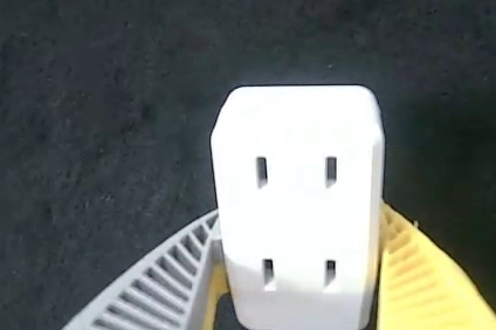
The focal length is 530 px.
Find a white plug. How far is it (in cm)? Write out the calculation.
Pixel: (300, 149)
Opposite edges: (218, 214), (379, 212)
Span in pixels = √((379 - 218)² + (214 - 212)²) = 161 px
Real span ≈ 3.0 cm
Depth = focal length · real span / span in pixels = 530 · 3.0 / 161 = 9.9 cm
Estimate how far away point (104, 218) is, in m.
0.148
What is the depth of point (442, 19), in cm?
12.5
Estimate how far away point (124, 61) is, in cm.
14.6
